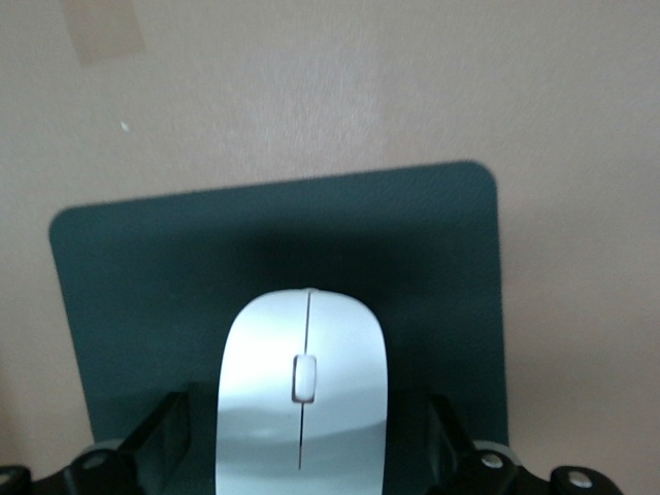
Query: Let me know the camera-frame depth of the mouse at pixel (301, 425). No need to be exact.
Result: 13cm
